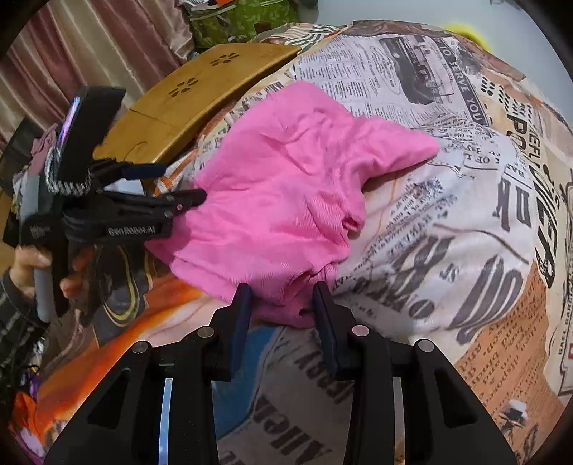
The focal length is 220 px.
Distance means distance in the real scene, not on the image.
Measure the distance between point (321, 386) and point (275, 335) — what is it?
3.4cm

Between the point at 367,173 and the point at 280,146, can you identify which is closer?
the point at 367,173

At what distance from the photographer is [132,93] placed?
0.891 metres

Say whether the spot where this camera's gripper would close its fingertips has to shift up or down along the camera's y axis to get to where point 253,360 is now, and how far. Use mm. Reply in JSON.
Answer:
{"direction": "down", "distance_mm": 20}

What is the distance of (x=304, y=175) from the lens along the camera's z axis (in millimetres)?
181

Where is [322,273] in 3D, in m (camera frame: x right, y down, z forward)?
(0.024, 0.020, 0.124)

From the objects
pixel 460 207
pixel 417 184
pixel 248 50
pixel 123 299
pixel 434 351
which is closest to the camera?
pixel 434 351

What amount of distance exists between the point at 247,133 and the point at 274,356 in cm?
17.8

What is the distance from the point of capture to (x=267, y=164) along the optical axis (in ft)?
0.623

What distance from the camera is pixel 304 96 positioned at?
0.202 metres

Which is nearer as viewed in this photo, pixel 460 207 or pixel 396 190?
pixel 460 207

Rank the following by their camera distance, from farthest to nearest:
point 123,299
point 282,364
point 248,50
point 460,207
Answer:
1. point 248,50
2. point 123,299
3. point 460,207
4. point 282,364

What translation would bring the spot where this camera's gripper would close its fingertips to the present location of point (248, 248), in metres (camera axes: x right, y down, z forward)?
(-0.023, -0.029, 0.022)

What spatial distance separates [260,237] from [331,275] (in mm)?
59

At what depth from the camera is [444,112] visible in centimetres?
21.8

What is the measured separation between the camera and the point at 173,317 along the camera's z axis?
135 mm

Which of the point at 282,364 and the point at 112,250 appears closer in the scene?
the point at 282,364

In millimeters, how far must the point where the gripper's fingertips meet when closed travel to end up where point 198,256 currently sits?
76

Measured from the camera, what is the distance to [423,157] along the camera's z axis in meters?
0.145

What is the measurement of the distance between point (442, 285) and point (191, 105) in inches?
17.97

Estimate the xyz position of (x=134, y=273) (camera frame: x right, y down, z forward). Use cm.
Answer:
(-15.4, 3.8, 19.6)

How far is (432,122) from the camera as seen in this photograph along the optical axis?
0.685 ft

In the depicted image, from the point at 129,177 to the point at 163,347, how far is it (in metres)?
0.200

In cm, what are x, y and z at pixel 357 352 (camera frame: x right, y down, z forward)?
(2.8, 4.1, 6.8)

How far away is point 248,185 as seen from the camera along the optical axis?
0.626 ft

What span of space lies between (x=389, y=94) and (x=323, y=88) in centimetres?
10.1

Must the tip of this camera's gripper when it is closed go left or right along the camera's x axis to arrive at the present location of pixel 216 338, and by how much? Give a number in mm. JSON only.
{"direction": "left", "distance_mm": 25}
